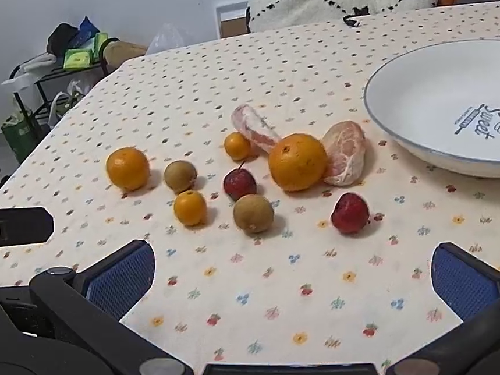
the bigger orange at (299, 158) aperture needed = 4.1 cm
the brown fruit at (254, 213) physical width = 2.6 cm
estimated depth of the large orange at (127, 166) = 34.8 cm
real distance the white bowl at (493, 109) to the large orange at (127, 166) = 31.7 cm
